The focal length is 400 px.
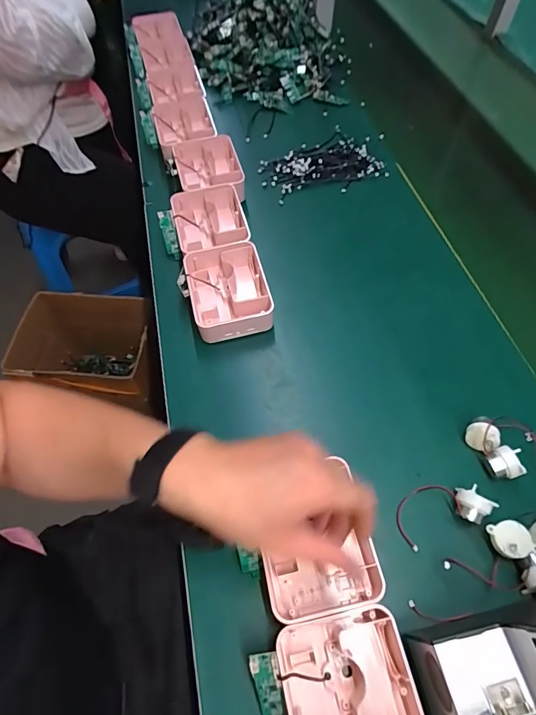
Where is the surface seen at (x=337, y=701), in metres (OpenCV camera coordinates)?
(0.057, 0.282, 0.331)

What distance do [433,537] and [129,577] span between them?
0.355 metres

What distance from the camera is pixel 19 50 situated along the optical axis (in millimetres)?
721

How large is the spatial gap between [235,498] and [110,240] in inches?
38.44

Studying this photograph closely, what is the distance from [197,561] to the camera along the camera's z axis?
1.306ft

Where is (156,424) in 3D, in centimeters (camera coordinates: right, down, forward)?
(-9.2, 5.6, 33.3)

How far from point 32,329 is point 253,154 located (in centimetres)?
84.4

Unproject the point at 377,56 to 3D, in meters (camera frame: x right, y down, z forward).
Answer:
(0.220, -0.604, 0.812)

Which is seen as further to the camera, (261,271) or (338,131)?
(338,131)

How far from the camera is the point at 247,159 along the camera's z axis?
0.702 meters

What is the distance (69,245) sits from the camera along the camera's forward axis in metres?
1.520

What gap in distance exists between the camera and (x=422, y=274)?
1.840ft

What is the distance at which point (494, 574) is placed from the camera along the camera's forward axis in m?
0.375

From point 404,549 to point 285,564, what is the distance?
0.391 ft

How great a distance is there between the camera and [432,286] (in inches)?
21.68

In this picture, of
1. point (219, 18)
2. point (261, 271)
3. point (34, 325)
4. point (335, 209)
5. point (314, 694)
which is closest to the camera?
point (314, 694)

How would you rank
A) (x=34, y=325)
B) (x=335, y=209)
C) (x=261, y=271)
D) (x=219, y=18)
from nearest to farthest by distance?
(x=261, y=271), (x=335, y=209), (x=219, y=18), (x=34, y=325)

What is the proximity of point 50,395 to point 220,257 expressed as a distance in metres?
0.283

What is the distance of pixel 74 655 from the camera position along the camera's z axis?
44.3 centimetres

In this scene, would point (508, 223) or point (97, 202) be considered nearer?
point (508, 223)

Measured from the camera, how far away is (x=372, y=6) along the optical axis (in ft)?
2.737

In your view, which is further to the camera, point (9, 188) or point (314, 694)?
point (9, 188)

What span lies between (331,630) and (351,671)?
0.033 metres
